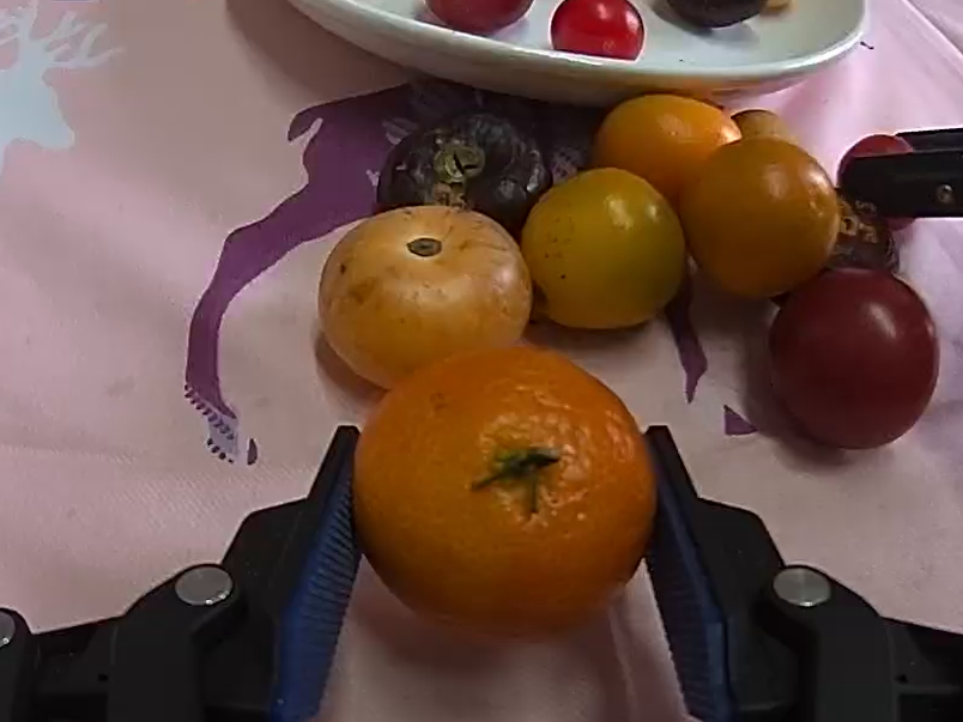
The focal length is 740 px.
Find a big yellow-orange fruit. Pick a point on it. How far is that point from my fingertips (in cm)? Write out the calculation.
Where the fingertips would meet: pixel (499, 458), depth ≈ 13.1 cm
Big yellow-orange fruit: pixel (500, 479), depth ≈ 8.9 cm
Forward = object depth − fingertip depth = 8.9 − 13.1 = -4.2 cm
Right of the fingertips ≈ 0.0 cm
Down from the fingertips ≈ -0.8 cm
Distance = √(forward² + right² + down²) = √((-4.2)² + 0.0² + (-0.8)²) = 4.3 cm
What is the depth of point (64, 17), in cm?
24.3
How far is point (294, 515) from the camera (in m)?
0.09
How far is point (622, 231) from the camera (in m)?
0.15
